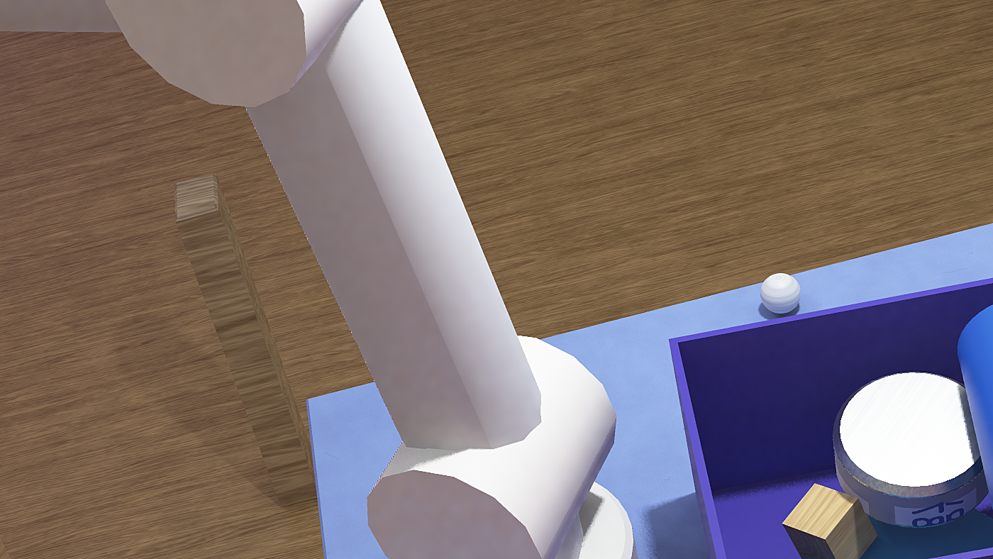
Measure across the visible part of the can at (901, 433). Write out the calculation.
True size ≈ 8.6 cm
Edge pixels: (888, 375), (922, 527)
Size in pixels = √((922 - 888)² + (527 - 375)²) = 156 px
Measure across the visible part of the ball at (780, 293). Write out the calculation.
True size ≈ 2.6 cm
Edge pixels: (760, 293), (800, 293)
Size in pixels = 800 - 760 = 40 px
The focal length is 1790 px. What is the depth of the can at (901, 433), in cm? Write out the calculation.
Depth = focal length × true size / size in pixels = 1790 × 8.6 / 156 = 98.7 cm
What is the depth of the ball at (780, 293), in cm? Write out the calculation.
Depth = focal length × true size / size in pixels = 1790 × 2.6 / 40 = 116.3 cm
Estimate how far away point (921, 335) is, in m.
1.002
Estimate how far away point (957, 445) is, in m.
0.936
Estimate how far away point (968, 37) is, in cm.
315.5
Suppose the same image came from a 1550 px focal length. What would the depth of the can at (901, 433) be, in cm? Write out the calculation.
Depth = focal length × true size / size in pixels = 1550 × 8.6 / 156 = 85.4 cm
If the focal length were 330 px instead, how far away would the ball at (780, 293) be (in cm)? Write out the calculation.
Depth = focal length × true size / size in pixels = 330 × 2.6 / 40 = 21.4 cm
